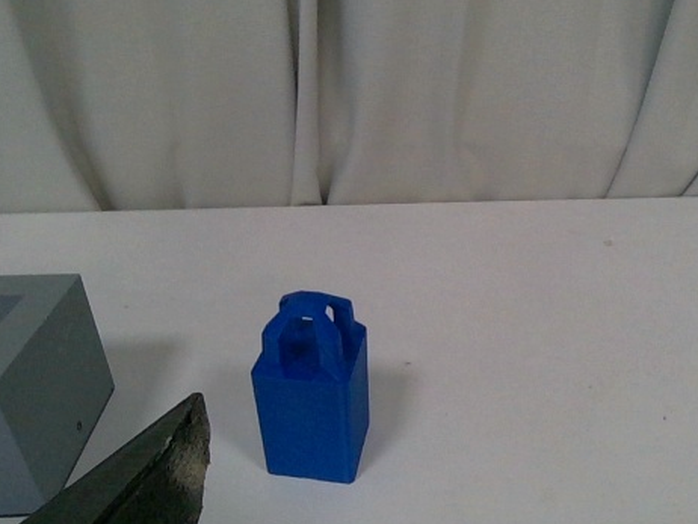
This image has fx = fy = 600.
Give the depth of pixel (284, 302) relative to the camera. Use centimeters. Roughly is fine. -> Somewhere near 29 cm.
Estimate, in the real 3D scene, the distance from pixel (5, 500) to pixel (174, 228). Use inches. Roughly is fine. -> Around 13 in.
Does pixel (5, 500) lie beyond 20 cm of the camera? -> Yes.
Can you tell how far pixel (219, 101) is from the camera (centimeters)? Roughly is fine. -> Around 54 cm.
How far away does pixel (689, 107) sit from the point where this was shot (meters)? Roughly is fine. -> Close to 0.53 m.
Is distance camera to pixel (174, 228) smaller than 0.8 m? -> Yes.
